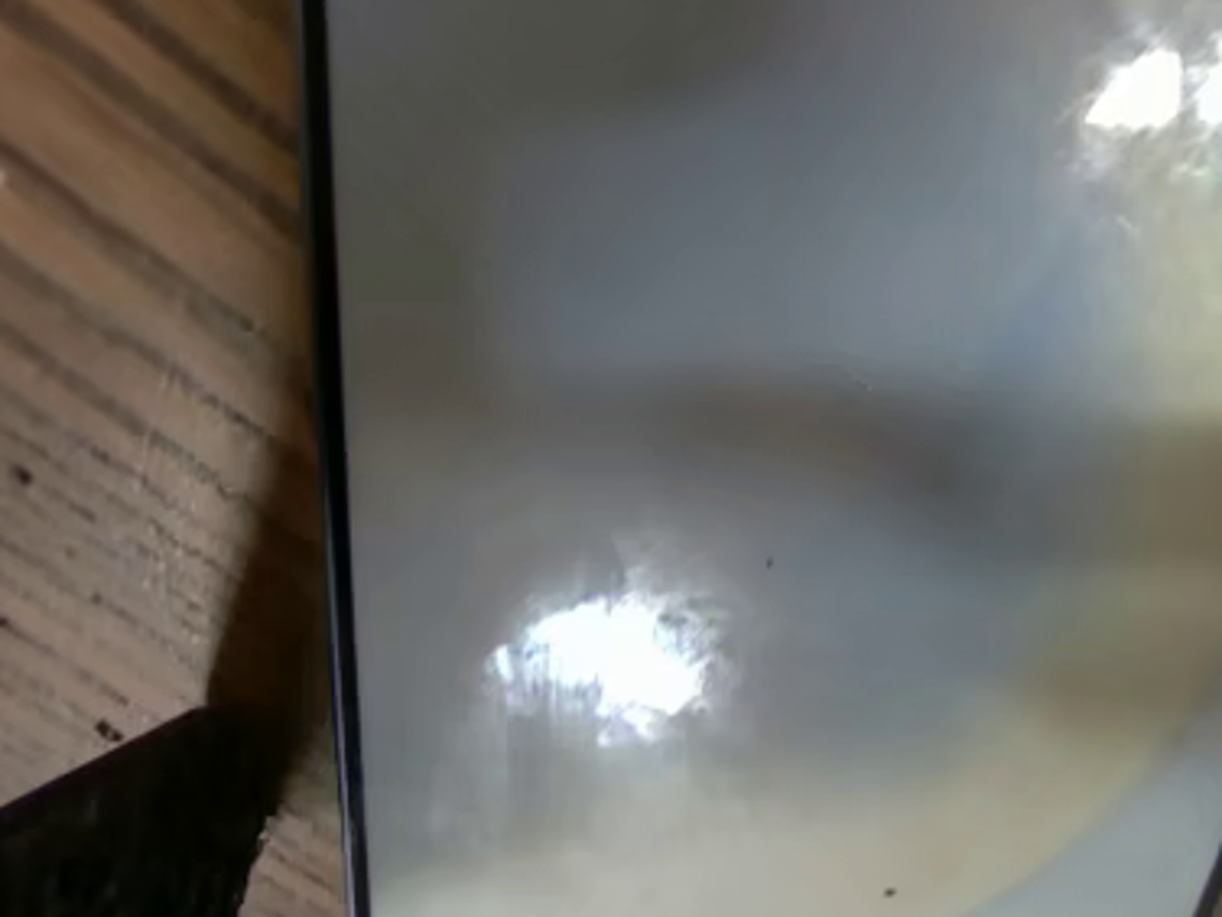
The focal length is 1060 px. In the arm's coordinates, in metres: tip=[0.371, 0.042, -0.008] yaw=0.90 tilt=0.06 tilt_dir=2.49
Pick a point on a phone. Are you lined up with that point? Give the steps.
Phone: pixel (921, 154)
Going straight down, the gripper lands at: (759, 771)
Error right in the picture ≈ 0.011 m
Error up in the picture ≈ 0.056 m
Picture right, in the arm's axes = (cos(yaw), sin(yaw)) = (cos(0.90), sin(0.90)) = (0.622, 0.783)
Picture up, in the arm's axes = (-sin(yaw), cos(yaw)) = (-0.783, 0.622)
Move = error right · picture right + error up · picture up = 0.011 · (0.622, 0.783) + 0.056 · (-0.783, 0.622) = (-0.037, 0.043) m
Goal = tip + move = (0.371, 0.042) + (-0.037, 0.043) = (0.334, 0.085) m
Distance to move = √((-0.037)² + 0.043²) = 0.057 m
Lined up (within 0.02 m)? 0.057 ≥ 0.02, so no
